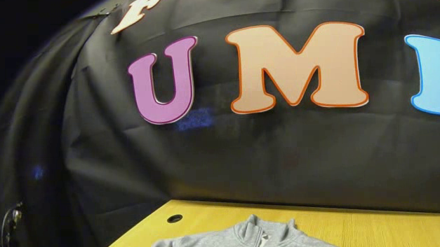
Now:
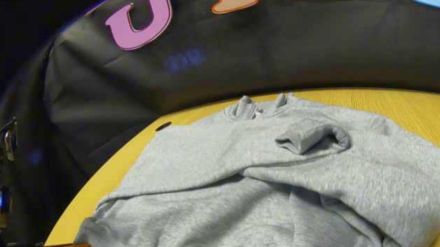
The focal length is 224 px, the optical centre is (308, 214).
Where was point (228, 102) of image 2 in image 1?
[237, 209]
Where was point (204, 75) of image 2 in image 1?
[217, 177]
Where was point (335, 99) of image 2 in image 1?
[329, 231]
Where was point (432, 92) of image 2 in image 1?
[415, 213]
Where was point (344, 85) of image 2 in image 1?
[339, 207]
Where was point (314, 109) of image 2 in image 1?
out of view
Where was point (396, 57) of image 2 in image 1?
[388, 183]
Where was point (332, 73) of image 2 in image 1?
[330, 196]
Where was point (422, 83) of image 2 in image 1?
[408, 206]
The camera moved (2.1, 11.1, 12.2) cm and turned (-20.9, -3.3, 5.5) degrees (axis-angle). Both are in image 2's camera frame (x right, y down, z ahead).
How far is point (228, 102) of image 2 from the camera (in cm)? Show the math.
Same point in image 1: (237, 209)
Lens distortion: too large to triangulate
Depth ≈ 52.7 cm
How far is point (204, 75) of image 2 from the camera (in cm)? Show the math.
Same point in image 1: (217, 177)
Lens distortion: too large to triangulate
Depth ≈ 46.6 cm
